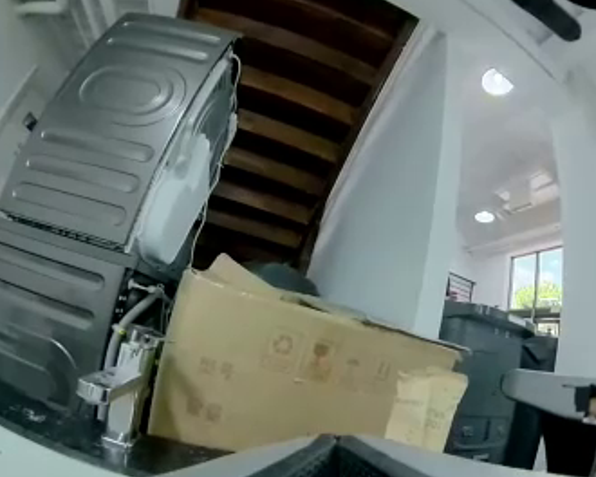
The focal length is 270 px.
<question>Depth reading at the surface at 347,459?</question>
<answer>About 7.8 centimeters from the camera.</answer>
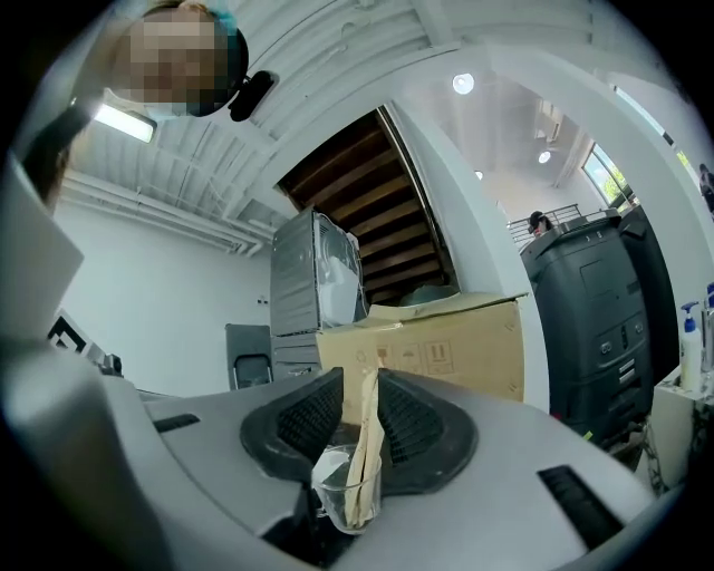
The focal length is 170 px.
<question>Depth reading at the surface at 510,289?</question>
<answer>About 41.5 centimeters from the camera.</answer>
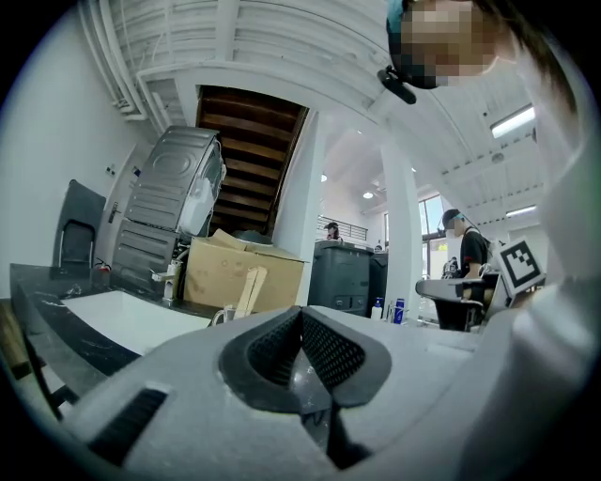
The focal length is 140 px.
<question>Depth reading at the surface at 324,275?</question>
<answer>About 108.8 centimeters from the camera.</answer>
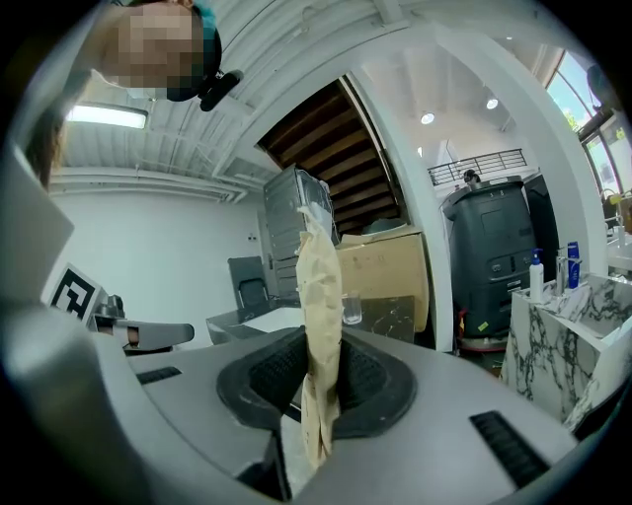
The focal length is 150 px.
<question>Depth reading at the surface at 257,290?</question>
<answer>About 251.9 centimeters from the camera.</answer>
